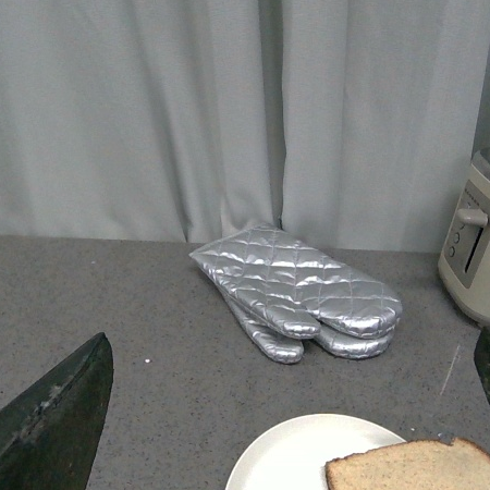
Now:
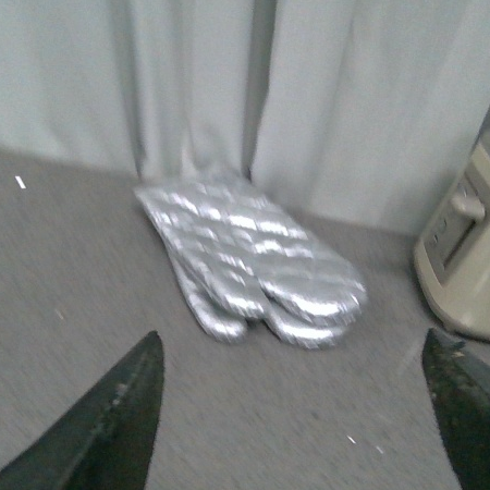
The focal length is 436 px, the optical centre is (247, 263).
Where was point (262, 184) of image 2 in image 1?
[294, 231]
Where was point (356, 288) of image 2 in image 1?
[391, 301]
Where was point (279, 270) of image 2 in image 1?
[321, 296]
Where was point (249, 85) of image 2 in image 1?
[270, 151]
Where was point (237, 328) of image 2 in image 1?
[296, 349]
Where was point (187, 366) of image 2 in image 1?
[260, 387]
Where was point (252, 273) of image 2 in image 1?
[299, 303]
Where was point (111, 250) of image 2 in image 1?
[178, 305]
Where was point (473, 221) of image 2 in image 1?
[480, 229]
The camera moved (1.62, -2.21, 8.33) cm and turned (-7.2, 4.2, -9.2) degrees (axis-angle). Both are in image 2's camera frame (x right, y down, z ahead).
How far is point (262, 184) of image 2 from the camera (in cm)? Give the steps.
Same point in image 1: (294, 231)
Lens distortion: small
Corrected for the turn = (294, 231) rotated by (7.2, -4.2, 9.2) degrees = (271, 181)
Disparity in x = 271 - 262 = 9 px, too small to triangulate
Estimated depth ≈ 59.9 cm
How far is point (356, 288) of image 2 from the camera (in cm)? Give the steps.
Same point in image 1: (391, 301)
Lens distortion: small
Corrected for the turn = (391, 301) rotated by (7.2, -4.2, 9.2) degrees = (352, 266)
Disparity in y = 266 - 288 = -22 px
Pixels from centre = 266 - 263 = 3 px
Depth = (focal length · move down - pixels from centre · move ahead) / disparity = (436 · (-2.21) - 3 · 8.33) / (-22) = (-963.56 - 24.99) / (-22) = -988.55 / (-22) = 44.9 cm
